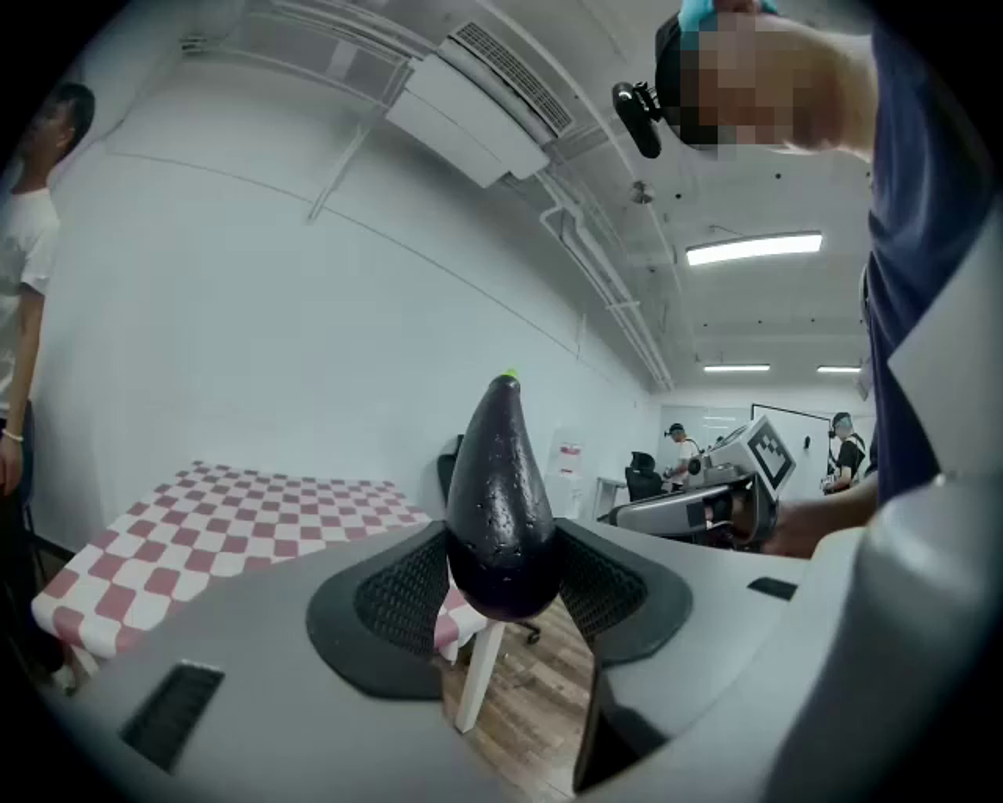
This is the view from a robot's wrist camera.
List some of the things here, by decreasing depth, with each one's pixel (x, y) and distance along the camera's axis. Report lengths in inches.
black office chair: [643, 482]; 82.7 in
black office chair: [445, 463]; 55.4 in

